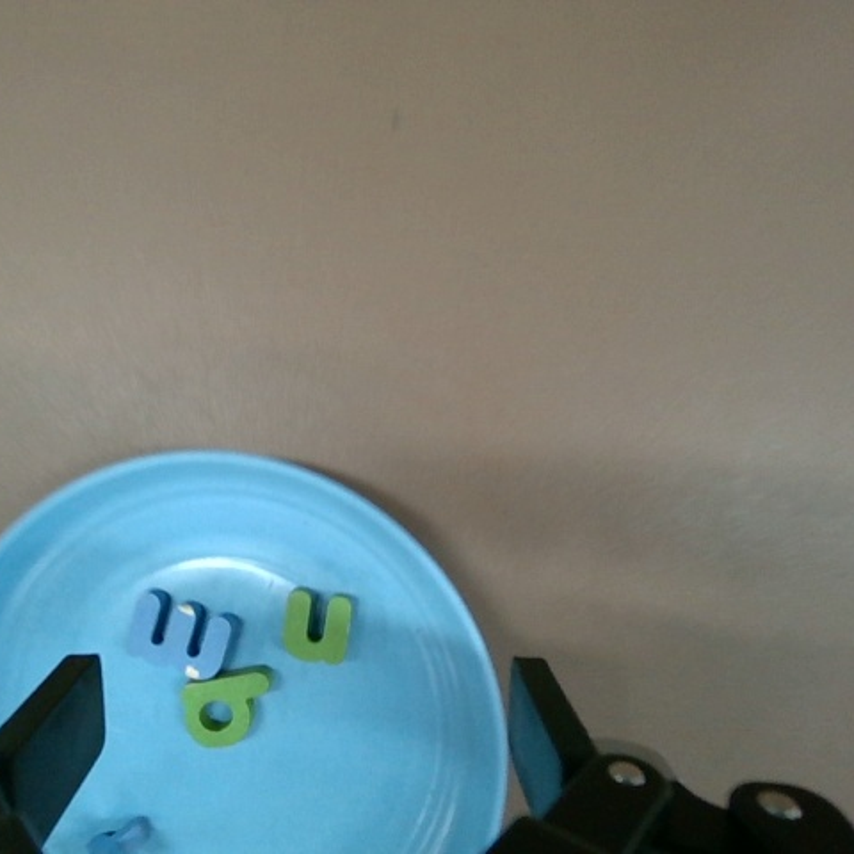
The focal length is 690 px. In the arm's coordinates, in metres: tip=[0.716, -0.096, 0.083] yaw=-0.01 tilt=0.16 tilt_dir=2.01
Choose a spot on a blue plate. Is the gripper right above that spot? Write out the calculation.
Blue plate: at (24, 588)
Spot straight below the gripper: (334, 626)
Gap right in the image ≈ -0.110 m
Gap up in the image ≈ 0.014 m
Image right, in the arm's axes = (cos(yaw), sin(yaw)) = (cos(-0.01), sin(-0.01)) = (1.000, -0.010)
Image up, in the arm's axes = (-sin(yaw), cos(yaw)) = (0.010, 1.000)
Move = gap right * image right + gap up * image up = -0.110 * (1.000, -0.010) + 0.014 * (0.010, 1.000) = (-0.110, 0.015) m
Target = tip + move = (0.716, -0.096) + (-0.110, 0.015) = (0.606, -0.081) m
Distance to move = sqrt((-0.110)^2 + 0.015^2) = 0.111 m
Lined up (within 0.02 m)? 0.111 >= 0.02, so no
